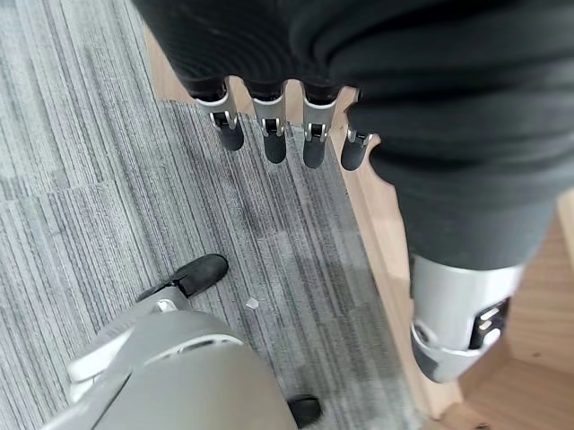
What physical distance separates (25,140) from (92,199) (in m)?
0.15

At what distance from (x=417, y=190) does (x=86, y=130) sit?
66.0 cm

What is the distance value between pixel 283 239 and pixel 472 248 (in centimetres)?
61.6

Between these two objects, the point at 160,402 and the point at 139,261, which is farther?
the point at 139,261

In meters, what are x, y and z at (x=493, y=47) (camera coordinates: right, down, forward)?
(0.031, -0.028, 0.044)

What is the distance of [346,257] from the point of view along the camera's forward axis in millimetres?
747

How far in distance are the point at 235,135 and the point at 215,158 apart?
0.49 meters

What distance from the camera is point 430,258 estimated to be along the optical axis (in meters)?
0.07

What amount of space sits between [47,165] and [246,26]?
0.63 m

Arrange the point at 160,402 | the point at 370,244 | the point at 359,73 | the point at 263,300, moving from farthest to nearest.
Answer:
the point at 370,244
the point at 263,300
the point at 160,402
the point at 359,73

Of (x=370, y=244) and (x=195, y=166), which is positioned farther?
(x=370, y=244)

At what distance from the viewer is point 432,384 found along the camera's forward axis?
731mm

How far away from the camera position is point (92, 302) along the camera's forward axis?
0.53 meters

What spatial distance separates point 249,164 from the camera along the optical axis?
25.88 inches

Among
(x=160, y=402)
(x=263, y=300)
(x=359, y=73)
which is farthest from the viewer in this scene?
(x=263, y=300)

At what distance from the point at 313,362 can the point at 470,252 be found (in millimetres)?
696

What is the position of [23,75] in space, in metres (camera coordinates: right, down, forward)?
(-0.489, -0.282, 0.509)

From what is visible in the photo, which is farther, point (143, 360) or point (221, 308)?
point (221, 308)

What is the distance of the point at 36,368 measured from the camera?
0.49 meters

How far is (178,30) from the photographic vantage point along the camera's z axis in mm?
67

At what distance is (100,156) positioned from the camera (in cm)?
54.6

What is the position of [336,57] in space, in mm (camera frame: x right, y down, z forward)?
(9, -37, 61)

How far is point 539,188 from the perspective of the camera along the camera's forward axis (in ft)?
0.18
